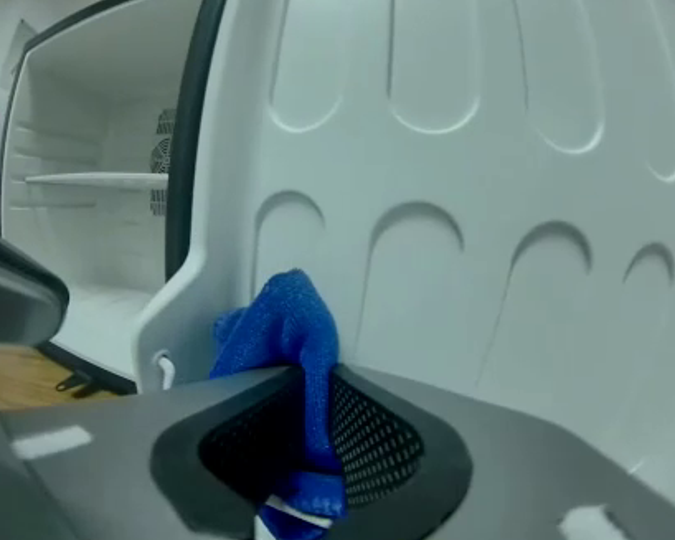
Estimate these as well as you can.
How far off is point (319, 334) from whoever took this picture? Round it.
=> Around 4 inches
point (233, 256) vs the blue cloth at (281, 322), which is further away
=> Point (233, 256)
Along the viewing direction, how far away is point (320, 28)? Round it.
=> Around 4 inches
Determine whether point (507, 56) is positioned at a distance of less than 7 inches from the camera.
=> Yes
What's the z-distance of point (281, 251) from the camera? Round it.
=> Around 5 inches
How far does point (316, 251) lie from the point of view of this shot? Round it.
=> Around 5 inches
